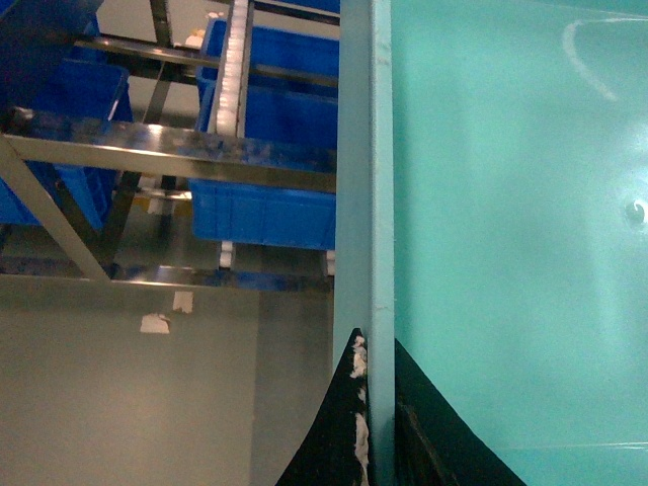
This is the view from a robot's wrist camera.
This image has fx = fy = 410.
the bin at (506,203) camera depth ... 20cm.
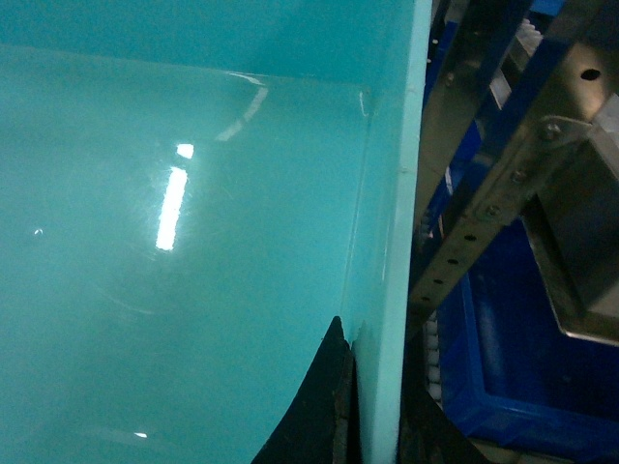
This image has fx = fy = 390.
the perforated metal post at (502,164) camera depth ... 33cm.
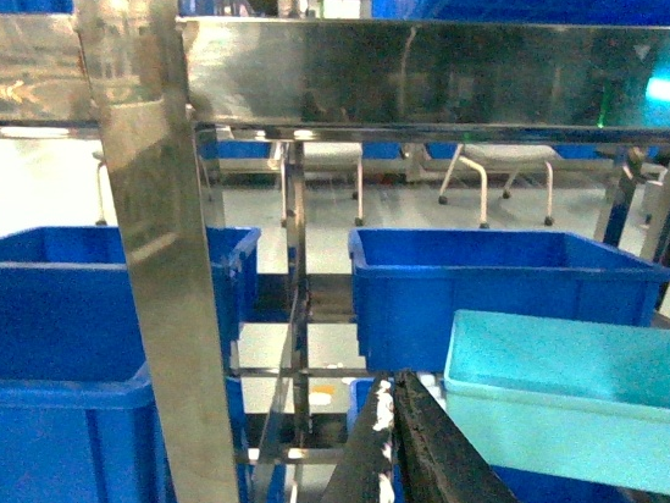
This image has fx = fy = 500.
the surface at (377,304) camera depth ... 74cm.
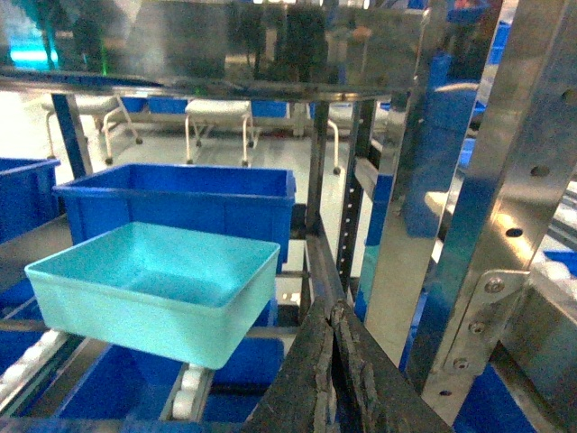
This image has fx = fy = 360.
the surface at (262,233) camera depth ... 78cm.
